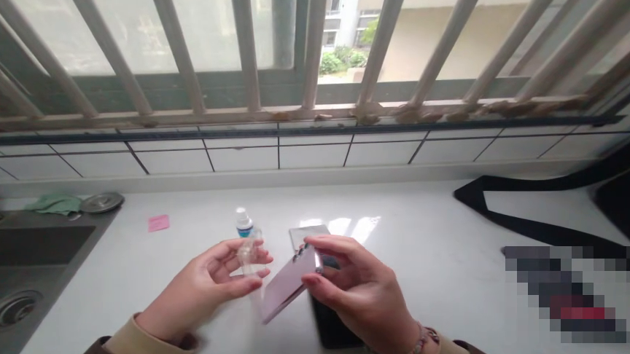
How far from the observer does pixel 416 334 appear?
0.218 m

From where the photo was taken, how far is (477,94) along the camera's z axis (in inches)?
20.41

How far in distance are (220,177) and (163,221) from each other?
179 millimetres

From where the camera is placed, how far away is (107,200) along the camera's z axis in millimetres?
451

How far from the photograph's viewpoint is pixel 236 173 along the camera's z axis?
52.6cm

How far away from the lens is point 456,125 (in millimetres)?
539

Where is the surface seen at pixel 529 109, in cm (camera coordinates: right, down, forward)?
(38.3, -15.6, 53.9)

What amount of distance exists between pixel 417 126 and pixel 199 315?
547mm

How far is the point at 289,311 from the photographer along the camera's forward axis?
299 millimetres

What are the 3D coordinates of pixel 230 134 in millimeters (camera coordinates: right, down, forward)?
(-164, -109, 452)

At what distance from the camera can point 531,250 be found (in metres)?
0.447

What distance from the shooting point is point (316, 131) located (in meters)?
0.485

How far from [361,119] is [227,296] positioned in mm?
441

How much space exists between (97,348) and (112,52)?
0.518 m

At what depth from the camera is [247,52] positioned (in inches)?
15.02

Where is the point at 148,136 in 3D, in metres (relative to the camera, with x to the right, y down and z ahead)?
(-0.320, -0.106, 0.423)
